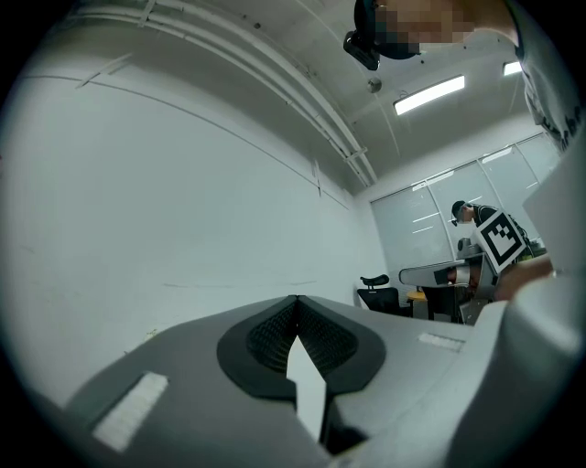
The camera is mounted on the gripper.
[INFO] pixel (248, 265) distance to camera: 0.715 meters
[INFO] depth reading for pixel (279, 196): 1.056 meters
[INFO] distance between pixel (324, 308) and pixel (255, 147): 1.233 meters
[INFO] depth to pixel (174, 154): 0.541 meters
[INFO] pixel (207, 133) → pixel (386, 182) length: 2.806 meters
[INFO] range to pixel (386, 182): 2.250 meters
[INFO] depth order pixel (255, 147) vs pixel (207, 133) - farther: pixel (255, 147)
